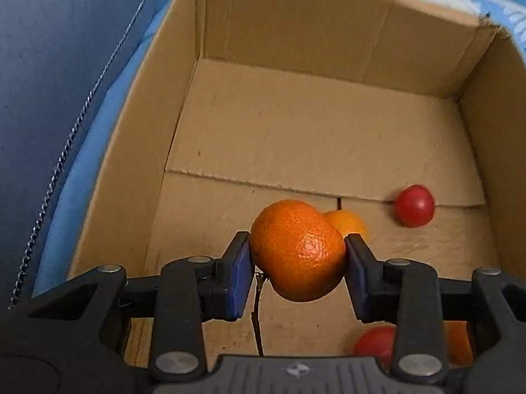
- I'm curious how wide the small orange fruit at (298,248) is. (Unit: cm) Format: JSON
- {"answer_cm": 2.8}
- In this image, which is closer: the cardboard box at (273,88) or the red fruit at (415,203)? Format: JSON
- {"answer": "red fruit"}
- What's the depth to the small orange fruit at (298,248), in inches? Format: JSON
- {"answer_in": 5.2}
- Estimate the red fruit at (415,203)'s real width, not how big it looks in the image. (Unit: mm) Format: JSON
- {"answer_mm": 31}
